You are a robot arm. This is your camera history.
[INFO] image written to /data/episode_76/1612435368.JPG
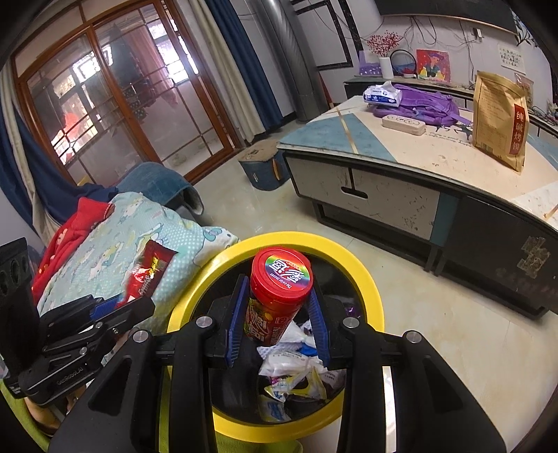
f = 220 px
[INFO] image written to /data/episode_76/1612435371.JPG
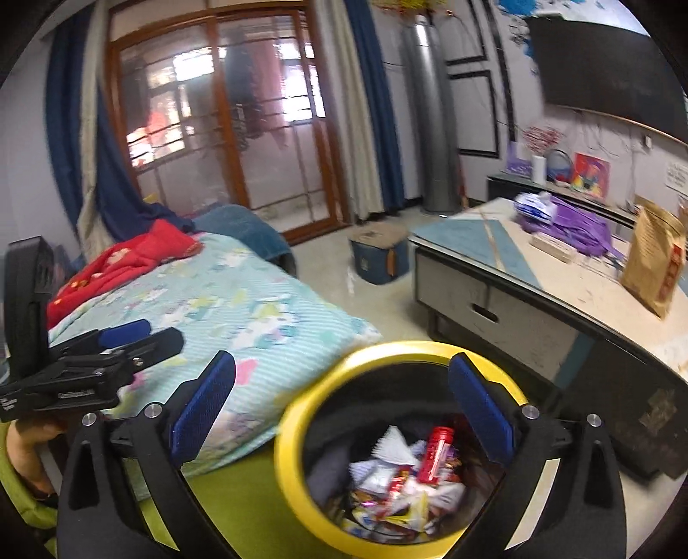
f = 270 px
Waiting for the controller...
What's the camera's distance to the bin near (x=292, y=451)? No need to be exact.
Approximately 0.2 metres

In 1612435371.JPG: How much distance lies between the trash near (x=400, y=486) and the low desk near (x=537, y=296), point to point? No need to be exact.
Approximately 0.5 metres

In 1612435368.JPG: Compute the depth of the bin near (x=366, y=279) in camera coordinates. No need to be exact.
Approximately 0.2 metres

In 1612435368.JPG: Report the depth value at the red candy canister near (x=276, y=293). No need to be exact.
Approximately 0.1 metres

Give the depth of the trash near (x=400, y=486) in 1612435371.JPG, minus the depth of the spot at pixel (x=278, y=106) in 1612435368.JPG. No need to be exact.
-1.7 metres

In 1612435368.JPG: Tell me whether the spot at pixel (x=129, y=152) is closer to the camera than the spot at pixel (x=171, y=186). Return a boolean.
False

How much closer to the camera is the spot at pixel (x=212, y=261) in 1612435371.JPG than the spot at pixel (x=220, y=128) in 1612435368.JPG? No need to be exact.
1.5 metres

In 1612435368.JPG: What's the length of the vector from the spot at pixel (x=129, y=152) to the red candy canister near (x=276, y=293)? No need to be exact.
Approximately 2.1 metres

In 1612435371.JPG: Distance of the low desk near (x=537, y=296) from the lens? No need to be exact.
Approximately 0.5 metres

